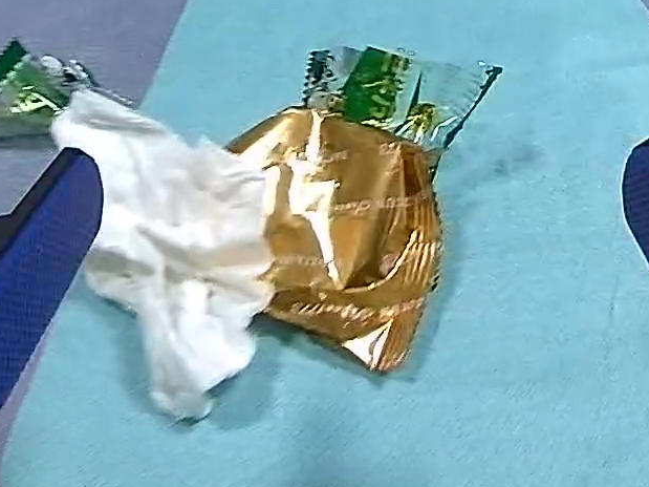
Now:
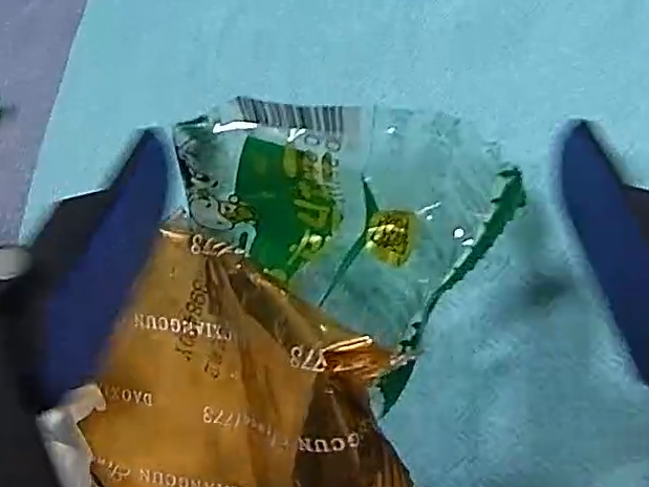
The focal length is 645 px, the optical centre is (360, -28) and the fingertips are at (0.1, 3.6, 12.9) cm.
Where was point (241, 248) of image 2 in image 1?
[341, 115]
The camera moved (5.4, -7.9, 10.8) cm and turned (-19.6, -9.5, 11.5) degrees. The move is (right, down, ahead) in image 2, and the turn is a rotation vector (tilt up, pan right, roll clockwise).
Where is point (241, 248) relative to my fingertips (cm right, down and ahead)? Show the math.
In image 1: (341, 115)
Lens distortion: large, but it mostly cancels out here
Without the rotation = (341, 115) rotated by (19.6, 9.5, -11.5) degrees = (455, -117)
Shift in y = -117 − 248 = -365 px
Pixels from centre = -117 − (-28) = -89 px
Depth = (focal length × move down − pixels from centre × move ahead) ÷ shift = (645 × (-7.9) − (-89) × 10.8) ÷ (-365) = (-5095.5 − (-961.2)) ÷ (-365) = -4134.3 ÷ (-365) = 11.3 cm
Right of the camera ≈ -2.2 cm
Down from the camera ≈ 5.2 cm
Offset = (right, down, depth) − fingertips = (-2.2, 5.2, 11.3) − (0.1, 3.6, 12.9) = (-2.3, 1.6, -1.6) cm
If I closed now, would that point be between the fingertips? maybe
